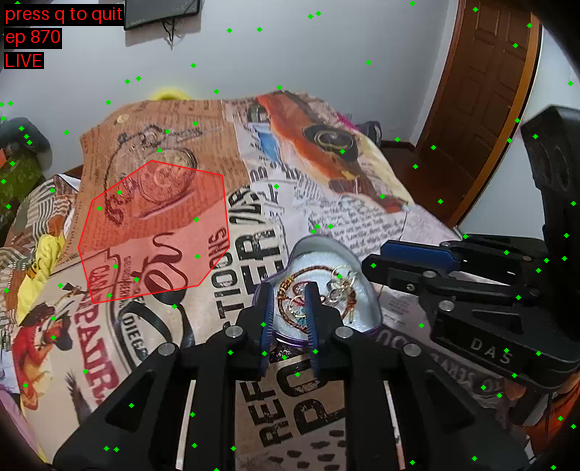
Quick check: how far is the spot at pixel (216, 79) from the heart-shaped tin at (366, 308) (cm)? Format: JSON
{"value_cm": 133}
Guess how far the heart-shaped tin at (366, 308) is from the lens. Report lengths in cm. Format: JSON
{"value_cm": 17}
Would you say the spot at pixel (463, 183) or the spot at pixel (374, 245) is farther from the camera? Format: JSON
{"value": "spot at pixel (463, 183)"}
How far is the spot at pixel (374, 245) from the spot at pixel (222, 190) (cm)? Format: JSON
{"value_cm": 26}
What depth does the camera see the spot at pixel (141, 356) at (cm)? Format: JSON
{"value_cm": 15}
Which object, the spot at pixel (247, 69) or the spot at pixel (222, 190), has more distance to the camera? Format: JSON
{"value": "spot at pixel (247, 69)"}
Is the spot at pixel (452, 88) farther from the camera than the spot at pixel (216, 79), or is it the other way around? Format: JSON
{"value": "spot at pixel (452, 88)"}
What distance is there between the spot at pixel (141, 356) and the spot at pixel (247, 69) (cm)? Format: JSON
{"value_cm": 136}
